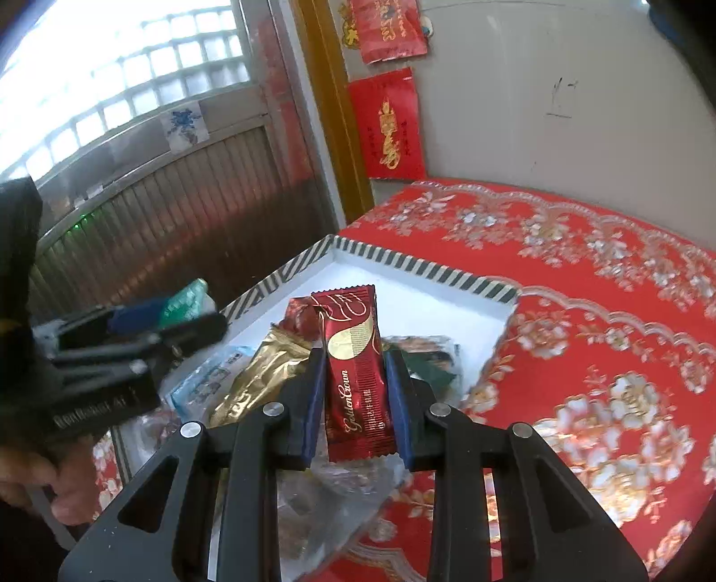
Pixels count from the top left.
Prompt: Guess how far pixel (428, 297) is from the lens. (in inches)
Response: 10 in or so.

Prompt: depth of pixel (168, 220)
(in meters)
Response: I'd say 0.38 m.

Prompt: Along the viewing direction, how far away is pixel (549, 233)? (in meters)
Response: About 0.30 m from the camera.

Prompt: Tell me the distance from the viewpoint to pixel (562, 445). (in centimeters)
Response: Looks like 12 cm.

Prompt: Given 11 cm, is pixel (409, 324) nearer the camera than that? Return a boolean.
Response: False

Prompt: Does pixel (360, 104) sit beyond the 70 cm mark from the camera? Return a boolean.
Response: False

